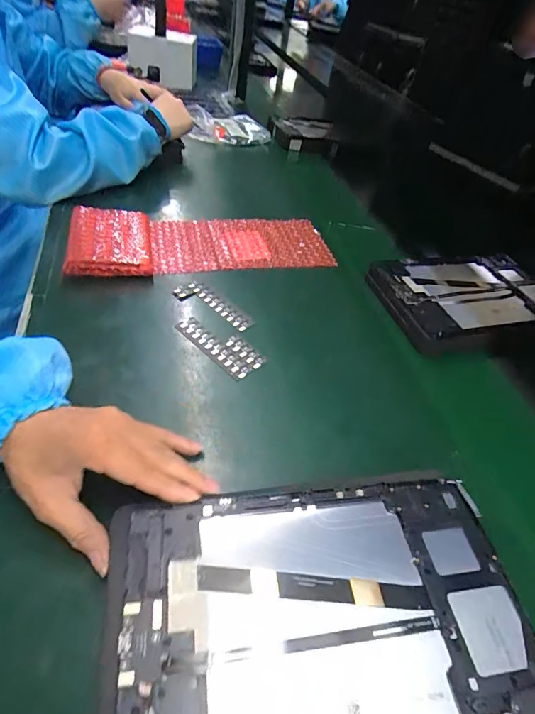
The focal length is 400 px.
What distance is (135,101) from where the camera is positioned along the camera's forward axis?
706mm

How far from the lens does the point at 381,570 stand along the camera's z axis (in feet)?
0.85

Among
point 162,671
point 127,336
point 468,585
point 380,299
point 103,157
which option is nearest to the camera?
point 162,671

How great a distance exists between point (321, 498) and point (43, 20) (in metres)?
1.28

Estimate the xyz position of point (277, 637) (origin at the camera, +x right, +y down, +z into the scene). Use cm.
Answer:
(0.5, 15.7, 22.6)

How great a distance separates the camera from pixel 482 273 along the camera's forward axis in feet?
1.82

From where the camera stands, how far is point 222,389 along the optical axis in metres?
0.56

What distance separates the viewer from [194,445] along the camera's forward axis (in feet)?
1.05

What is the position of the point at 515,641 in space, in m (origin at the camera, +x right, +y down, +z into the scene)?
(0.147, 0.168, 0.239)

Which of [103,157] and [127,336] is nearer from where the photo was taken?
[127,336]

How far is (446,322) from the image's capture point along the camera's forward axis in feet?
1.54

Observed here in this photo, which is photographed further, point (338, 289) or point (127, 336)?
point (338, 289)

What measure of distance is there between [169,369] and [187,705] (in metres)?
0.27

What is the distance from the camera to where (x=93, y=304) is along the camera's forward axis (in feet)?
1.46

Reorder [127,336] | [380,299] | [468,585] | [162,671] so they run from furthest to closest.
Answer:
1. [380,299]
2. [127,336]
3. [468,585]
4. [162,671]

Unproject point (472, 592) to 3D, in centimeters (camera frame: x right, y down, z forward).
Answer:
(13.0, 14.9, 25.6)

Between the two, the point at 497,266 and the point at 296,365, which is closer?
the point at 296,365

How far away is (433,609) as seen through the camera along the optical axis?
24.6cm

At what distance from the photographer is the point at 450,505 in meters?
0.30

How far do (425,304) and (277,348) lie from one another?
18.7 centimetres

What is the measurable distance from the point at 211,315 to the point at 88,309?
5.20 inches

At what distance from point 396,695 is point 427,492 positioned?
127 mm

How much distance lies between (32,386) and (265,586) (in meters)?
0.21
